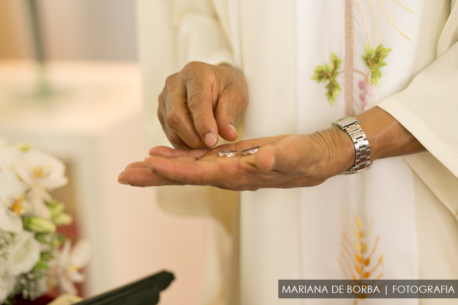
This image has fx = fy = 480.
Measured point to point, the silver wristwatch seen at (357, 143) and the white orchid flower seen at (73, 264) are 11.0 in apart.
